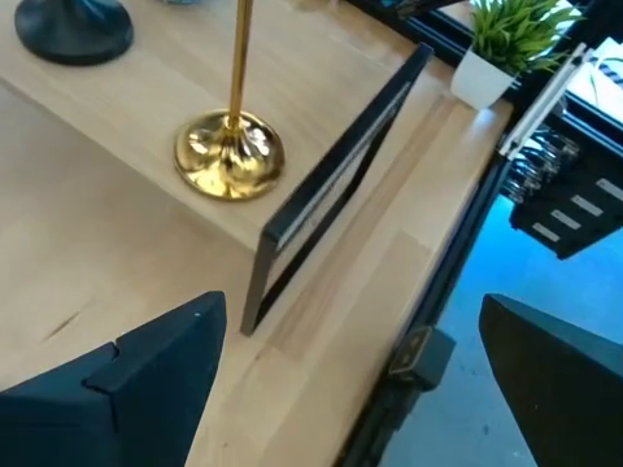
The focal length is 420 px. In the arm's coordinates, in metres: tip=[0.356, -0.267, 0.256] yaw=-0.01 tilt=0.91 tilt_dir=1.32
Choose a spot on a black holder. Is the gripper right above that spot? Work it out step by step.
Black holder: at (73, 31)
Spot straight below the gripper: (228, 422)
Gap right in the picture ≈ -0.136 m
Gap up in the picture ≈ 0.201 m
Picture right, in the arm's axes = (cos(yaw), sin(yaw)) = (cos(-0.01), sin(-0.01)) = (1.000, -0.010)
Picture up, in the arm's axes = (-sin(yaw), cos(yaw)) = (0.010, 1.000)
Move = gap right × picture right + gap up × picture up = -0.136 × (1.000, -0.010) + 0.201 × (0.010, 1.000) = (-0.134, 0.202) m
New position = tip + move = (0.356, -0.267) + (-0.134, 0.202) = (0.222, -0.065) m
Distance to move = √((-0.134)² + 0.202²) = 0.242 m
Lined up (within 0.02 m)? 0.242 ≥ 0.02, so no
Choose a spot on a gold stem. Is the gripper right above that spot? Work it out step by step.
Gold stem: at (238, 108)
Spot straight below the gripper: (228, 422)
Gap right in the picture ≈ -0.031 m, ignoring height (the point only appears right of the landing spot because of the viewpoint)
Gap up in the picture ≈ 0.137 m
Picture right, in the arm's axes = (cos(yaw), sin(yaw)) = (cos(-0.01), sin(-0.01)) = (1.000, -0.010)
Picture up, in the arm's axes = (-sin(yaw), cos(yaw)) = (0.010, 1.000)
Move = gap right × picture right + gap up × picture up = -0.031 × (1.000, -0.010) + 0.137 × (0.010, 1.000) = (-0.030, 0.137) m
New position = tip + move = (0.356, -0.267) + (-0.030, 0.137) = (0.326, -0.130) m
Distance to move = √((-0.030)² + 0.137²) = 0.140 m
Lined up (within 0.02 m)? 0.140 ≥ 0.02, so no
